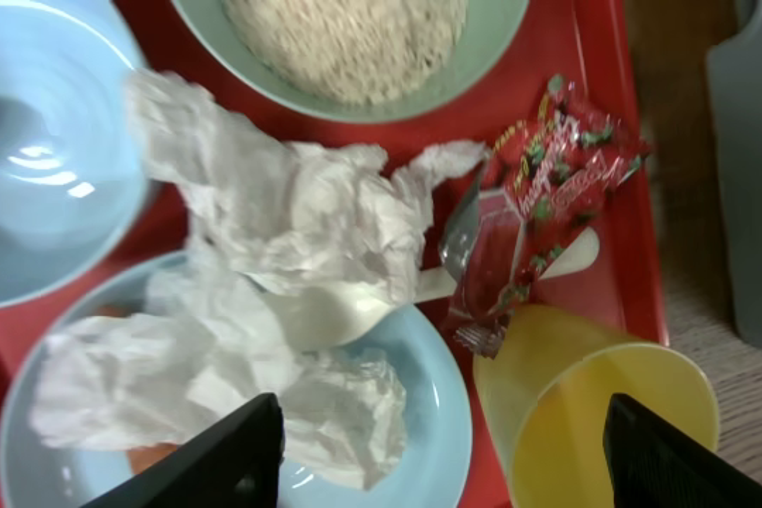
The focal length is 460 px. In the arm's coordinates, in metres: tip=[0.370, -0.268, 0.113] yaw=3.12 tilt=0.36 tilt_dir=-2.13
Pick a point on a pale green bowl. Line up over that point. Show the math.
Pale green bowl: at (236, 57)
Going straight down, the gripper lands at: (402, 307)
Error right in the image ≈ -0.056 m
Error up in the image ≈ 0.090 m
Image right, in the arm's axes = (cos(yaw), sin(yaw)) = (cos(3.12), sin(3.12)) = (-1.000, 0.022)
Image up, in the arm's axes = (-sin(yaw), cos(yaw)) = (-0.022, -1.000)
Move = error right * image right + error up * image up = -0.056 * (-1.000, 0.022) + 0.090 * (-0.022, -1.000) = (0.054, -0.091) m
Target = tip + move = (0.370, -0.268) + (0.054, -0.091) = (0.424, -0.359) m
Distance to move = sqrt(0.054^2 + (-0.091)^2) = 0.106 m
Lined up before moving (within 0.02 m)? 0.106 >= 0.02, so no
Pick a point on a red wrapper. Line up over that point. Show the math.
Red wrapper: at (567, 154)
Going straight down, the gripper lands at: (402, 307)
Error right in the image ≈ 0.078 m
Error up in the image ≈ 0.064 m
Image right, in the arm's axes = (cos(yaw), sin(yaw)) = (cos(3.12), sin(3.12)) = (-1.000, 0.022)
Image up, in the arm's axes = (-sin(yaw), cos(yaw)) = (-0.022, -1.000)
Move = error right * image right + error up * image up = 0.078 * (-1.000, 0.022) + 0.064 * (-0.022, -1.000) = (-0.079, -0.062) m
Target = tip + move = (0.370, -0.268) + (-0.079, -0.062) = (0.291, -0.330) m
Distance to move = sqrt((-0.079)^2 + (-0.062)^2) = 0.100 m
Lined up before moving (within 0.02 m)? 0.100 >= 0.02, so no
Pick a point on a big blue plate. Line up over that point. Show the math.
Big blue plate: at (54, 479)
Going straight down, the gripper lands at: (402, 307)
Error right in the image ≈ -0.143 m
Error up in the image ≈ -0.075 m
Image right, in the arm's axes = (cos(yaw), sin(yaw)) = (cos(3.12), sin(3.12)) = (-1.000, 0.022)
Image up, in the arm's axes = (-sin(yaw), cos(yaw)) = (-0.022, -1.000)
Move = error right * image right + error up * image up = -0.143 * (-1.000, 0.022) + (-0.075) * (-0.022, -1.000) = (0.145, 0.072) m
Target = tip + move = (0.370, -0.268) + (0.145, 0.072) = (0.515, -0.196) m
Distance to move = sqrt(0.145^2 + 0.072^2) = 0.162 m
Lined up before moving (within 0.02 m)? 0.162 >= 0.02, so no
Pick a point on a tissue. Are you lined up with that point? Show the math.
Tissue: at (147, 374)
Going straight down, the gripper lands at: (402, 307)
Error right in the image ≈ -0.092 m
Error up in the image ≈ -0.020 m
Image right, in the arm's axes = (cos(yaw), sin(yaw)) = (cos(3.12), sin(3.12)) = (-1.000, 0.022)
Image up, in the arm's axes = (-sin(yaw), cos(yaw)) = (-0.022, -1.000)
Move = error right * image right + error up * image up = -0.092 * (-1.000, 0.022) + (-0.020) * (-0.022, -1.000) = (0.092, 0.018) m
Target = tip + move = (0.370, -0.268) + (0.092, 0.018) = (0.462, -0.250) m
Distance to move = sqrt(0.092^2 + 0.018^2) = 0.094 m
Lined up (within 0.02 m)? 0.094 >= 0.02, so no
